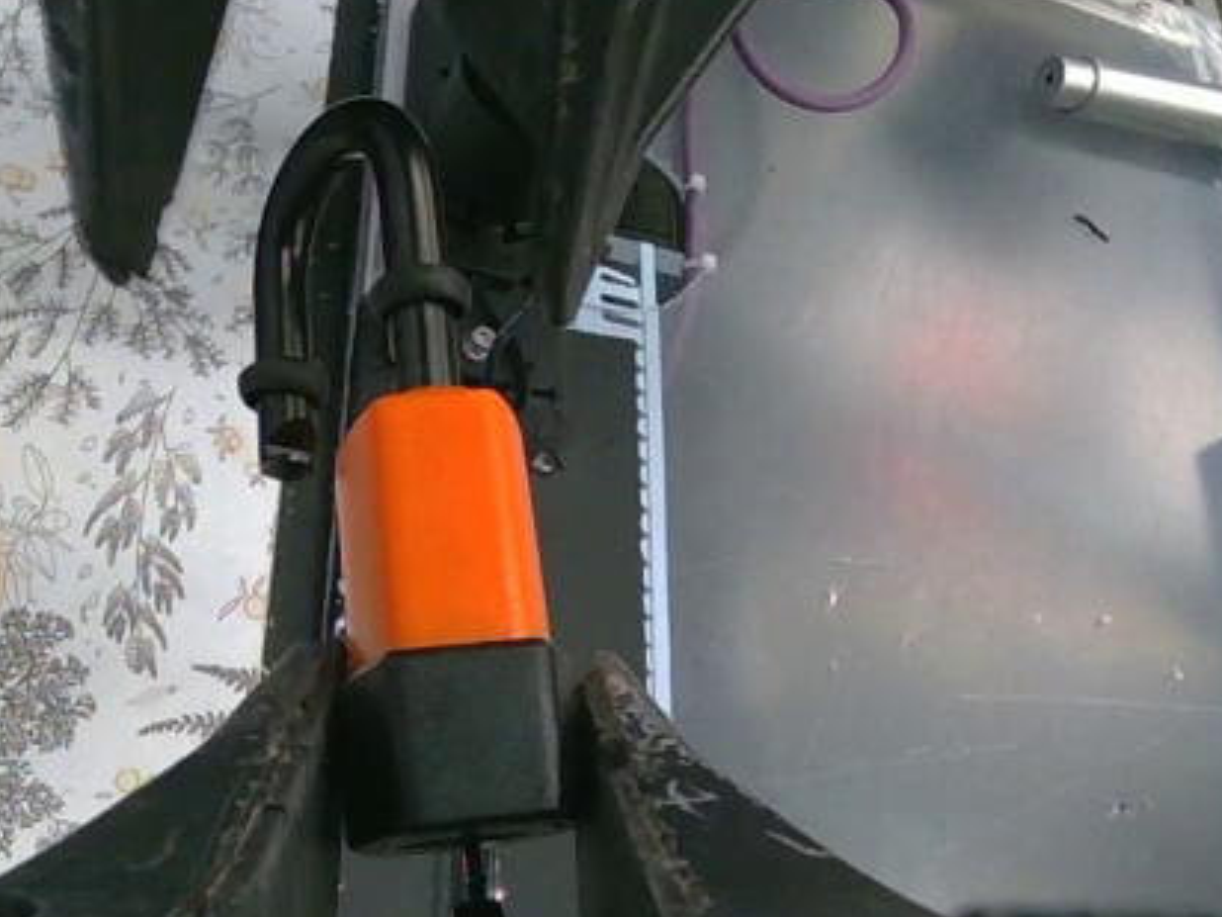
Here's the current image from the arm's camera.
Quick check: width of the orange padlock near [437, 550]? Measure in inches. 0.7 inches
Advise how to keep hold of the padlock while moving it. Keep the jaws firmly closed on both sides of its body and move it steadily so it doesn't slip or swing.
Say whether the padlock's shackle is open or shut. Open
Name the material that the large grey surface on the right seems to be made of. Metal
